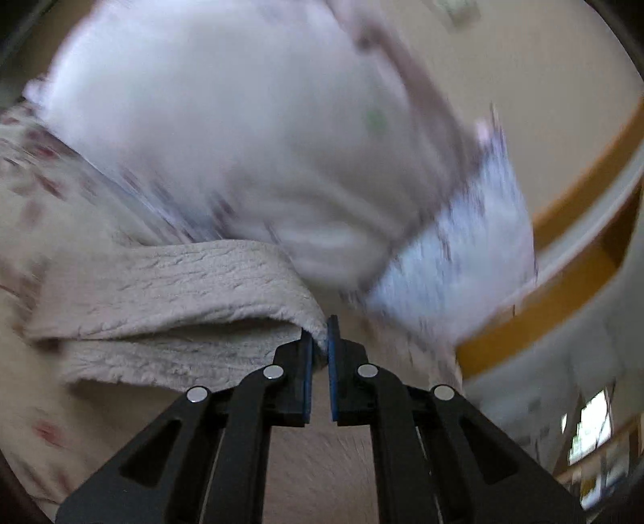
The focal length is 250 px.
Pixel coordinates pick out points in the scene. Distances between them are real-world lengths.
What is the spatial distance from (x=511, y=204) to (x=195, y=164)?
472 millimetres

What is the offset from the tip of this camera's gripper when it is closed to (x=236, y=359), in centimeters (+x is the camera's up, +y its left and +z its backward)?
(-1.8, 4.6, 0.7)

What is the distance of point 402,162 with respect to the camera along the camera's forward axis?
0.730ft

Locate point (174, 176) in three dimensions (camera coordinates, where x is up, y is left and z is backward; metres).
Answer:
(0.072, 0.121, -0.170)

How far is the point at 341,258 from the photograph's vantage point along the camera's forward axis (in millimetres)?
281

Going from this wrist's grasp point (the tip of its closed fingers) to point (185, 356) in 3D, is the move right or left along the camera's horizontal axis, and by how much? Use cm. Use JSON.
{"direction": "left", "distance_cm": 7.0}

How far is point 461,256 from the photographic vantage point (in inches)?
14.46

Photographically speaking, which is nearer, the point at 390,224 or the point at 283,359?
the point at 283,359

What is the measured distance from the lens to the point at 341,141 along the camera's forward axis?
0.602 feet

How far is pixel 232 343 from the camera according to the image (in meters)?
0.127

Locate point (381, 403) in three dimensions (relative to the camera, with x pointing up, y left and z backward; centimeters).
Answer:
(-3.9, -1.7, -6.0)

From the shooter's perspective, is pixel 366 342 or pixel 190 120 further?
pixel 366 342

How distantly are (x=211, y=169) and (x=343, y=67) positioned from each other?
132 mm

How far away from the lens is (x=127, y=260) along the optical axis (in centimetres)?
11.2

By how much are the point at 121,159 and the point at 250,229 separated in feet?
0.467

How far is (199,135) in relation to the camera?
152 millimetres

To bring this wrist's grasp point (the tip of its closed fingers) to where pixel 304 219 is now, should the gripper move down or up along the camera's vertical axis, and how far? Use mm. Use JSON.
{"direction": "up", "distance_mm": 77}

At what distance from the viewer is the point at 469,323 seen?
18.36 inches

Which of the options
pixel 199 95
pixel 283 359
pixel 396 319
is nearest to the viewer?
pixel 283 359

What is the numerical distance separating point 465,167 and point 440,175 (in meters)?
0.065

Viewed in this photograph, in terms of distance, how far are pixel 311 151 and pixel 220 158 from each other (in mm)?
72

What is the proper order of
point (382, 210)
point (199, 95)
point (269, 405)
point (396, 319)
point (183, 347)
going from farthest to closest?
point (396, 319), point (382, 210), point (199, 95), point (183, 347), point (269, 405)

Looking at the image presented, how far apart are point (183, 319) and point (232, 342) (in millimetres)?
32

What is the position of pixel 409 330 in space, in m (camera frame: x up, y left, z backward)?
(-0.141, -0.186, -0.484)

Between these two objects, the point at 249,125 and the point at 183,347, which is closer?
the point at 183,347

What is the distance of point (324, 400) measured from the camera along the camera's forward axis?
23.6cm

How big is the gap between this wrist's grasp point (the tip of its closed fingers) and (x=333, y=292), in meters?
0.186
